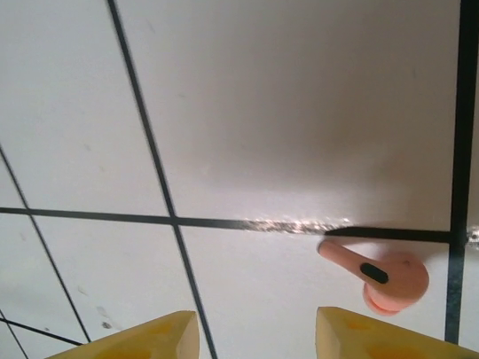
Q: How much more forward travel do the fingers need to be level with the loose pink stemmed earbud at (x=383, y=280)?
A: 1.1 centimetres
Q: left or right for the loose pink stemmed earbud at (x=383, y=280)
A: Right
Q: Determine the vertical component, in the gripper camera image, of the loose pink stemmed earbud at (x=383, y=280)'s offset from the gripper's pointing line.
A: Up: 0.6 centimetres
